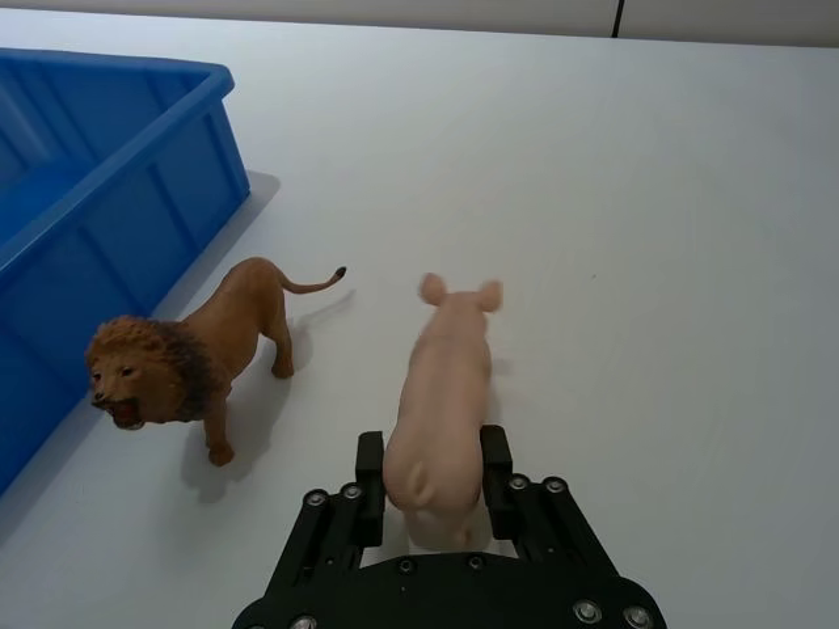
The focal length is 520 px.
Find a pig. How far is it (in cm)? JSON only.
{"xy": [446, 354], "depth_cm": 17.2}
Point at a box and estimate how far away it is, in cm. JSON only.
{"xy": [126, 197], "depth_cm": 22.2}
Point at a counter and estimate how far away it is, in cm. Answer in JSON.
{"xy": [682, 197], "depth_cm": 28.9}
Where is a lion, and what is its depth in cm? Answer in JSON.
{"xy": [197, 354], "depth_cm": 16.4}
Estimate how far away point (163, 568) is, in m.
0.17
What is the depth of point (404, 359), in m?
0.23
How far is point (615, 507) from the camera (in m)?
0.18
